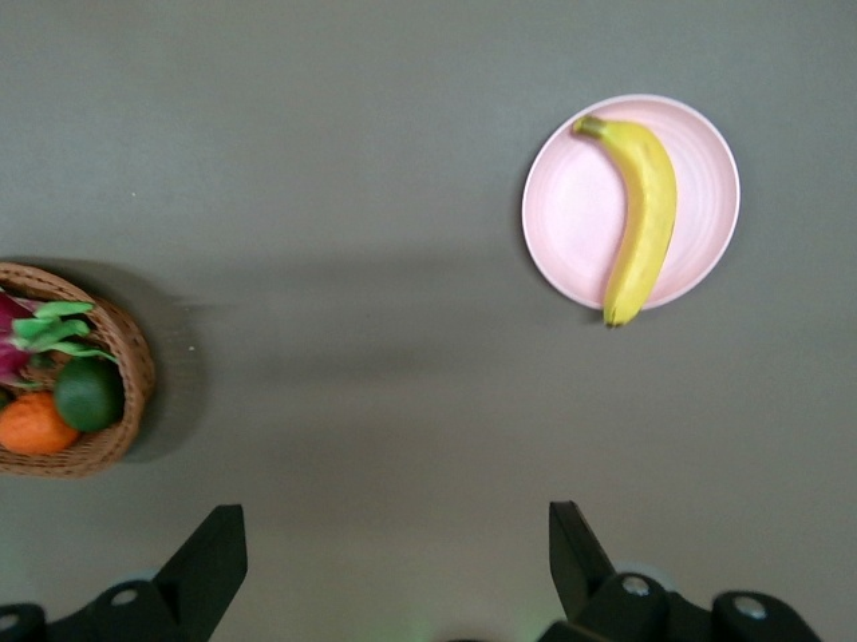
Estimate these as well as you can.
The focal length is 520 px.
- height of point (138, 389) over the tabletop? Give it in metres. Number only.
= 0.071
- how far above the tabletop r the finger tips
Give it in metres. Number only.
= 0.389
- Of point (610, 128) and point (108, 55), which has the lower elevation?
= point (108, 55)
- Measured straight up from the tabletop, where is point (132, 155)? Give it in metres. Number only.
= 0.000
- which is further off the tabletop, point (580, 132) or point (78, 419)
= point (78, 419)
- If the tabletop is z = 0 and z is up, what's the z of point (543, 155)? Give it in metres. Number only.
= 0.017
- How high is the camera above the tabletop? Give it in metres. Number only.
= 0.531
